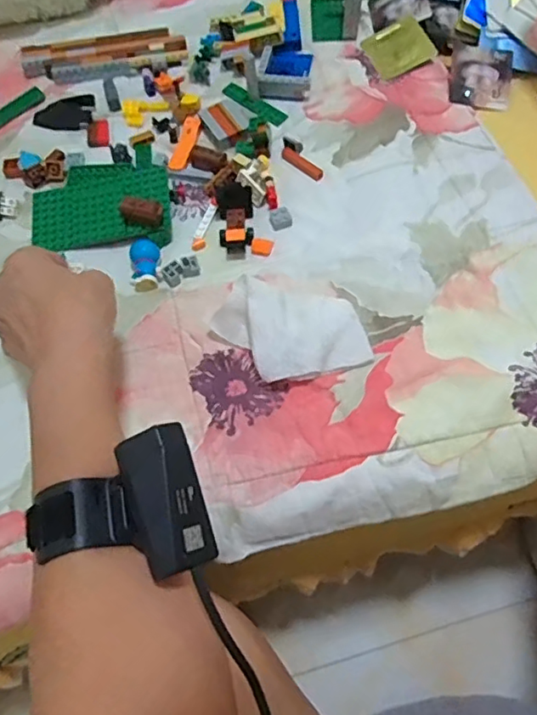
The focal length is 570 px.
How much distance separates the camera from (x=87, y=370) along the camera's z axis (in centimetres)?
31.9

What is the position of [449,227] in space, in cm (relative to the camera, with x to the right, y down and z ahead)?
(15.5, -11.2, 48.6)

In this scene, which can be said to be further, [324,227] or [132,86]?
[132,86]

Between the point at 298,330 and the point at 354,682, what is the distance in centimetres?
54.0

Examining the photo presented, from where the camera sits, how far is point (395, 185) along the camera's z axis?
509mm

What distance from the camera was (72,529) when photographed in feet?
0.903

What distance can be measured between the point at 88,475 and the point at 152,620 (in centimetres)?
7.8

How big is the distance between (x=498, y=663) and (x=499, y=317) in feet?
1.762

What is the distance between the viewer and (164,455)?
0.913ft

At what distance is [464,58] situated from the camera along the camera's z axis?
22.00 inches

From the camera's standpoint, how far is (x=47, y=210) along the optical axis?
509mm

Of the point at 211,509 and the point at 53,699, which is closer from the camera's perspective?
the point at 53,699

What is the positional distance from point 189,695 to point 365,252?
1.145ft

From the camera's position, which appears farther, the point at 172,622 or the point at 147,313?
the point at 147,313

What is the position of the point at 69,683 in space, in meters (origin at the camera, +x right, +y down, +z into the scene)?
(-0.086, 0.140, 0.244)

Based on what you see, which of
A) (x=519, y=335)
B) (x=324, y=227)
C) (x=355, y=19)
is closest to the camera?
(x=519, y=335)

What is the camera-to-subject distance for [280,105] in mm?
568

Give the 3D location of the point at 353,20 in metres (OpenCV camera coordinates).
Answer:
(0.089, -0.351, 0.590)

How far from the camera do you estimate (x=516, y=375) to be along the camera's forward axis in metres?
0.419

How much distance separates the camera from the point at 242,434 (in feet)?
1.349

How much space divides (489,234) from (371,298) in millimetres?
120

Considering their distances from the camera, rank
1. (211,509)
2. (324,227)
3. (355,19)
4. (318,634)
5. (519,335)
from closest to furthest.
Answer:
1. (211,509)
2. (519,335)
3. (324,227)
4. (355,19)
5. (318,634)

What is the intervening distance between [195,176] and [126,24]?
24.5 cm
